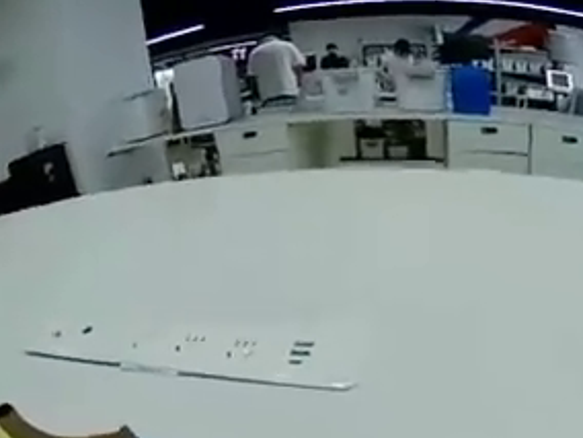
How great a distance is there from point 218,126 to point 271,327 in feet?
6.741

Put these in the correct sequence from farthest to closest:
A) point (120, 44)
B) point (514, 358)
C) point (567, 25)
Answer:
point (567, 25) > point (120, 44) > point (514, 358)

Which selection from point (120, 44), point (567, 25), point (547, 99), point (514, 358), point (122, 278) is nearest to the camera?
point (514, 358)

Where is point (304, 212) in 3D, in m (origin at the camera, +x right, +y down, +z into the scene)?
(0.018, -0.009, 0.588)

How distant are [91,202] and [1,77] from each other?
2.340 metres

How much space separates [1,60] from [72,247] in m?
2.678

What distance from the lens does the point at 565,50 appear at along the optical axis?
429.5cm

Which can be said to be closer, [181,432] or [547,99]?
[181,432]

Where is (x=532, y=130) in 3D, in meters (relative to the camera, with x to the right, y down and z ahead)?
(1.099, -0.483, 1.787)

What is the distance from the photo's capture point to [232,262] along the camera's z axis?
45.5 cm

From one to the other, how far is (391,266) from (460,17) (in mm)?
6297

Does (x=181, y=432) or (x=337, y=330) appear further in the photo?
(x=337, y=330)

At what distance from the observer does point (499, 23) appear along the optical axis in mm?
5233

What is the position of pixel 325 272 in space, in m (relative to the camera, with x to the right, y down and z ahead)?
(0.032, 0.050, 0.403)

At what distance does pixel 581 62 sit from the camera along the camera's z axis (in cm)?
416.1

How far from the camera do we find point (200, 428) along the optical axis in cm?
22.3

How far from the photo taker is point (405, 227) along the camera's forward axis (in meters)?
0.497

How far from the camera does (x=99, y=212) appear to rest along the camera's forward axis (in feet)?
2.637

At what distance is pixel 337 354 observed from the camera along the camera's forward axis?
278mm

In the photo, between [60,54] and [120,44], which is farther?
[120,44]

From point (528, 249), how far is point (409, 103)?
1837 millimetres

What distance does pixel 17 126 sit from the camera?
8.086 feet

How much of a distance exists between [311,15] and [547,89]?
3336 mm
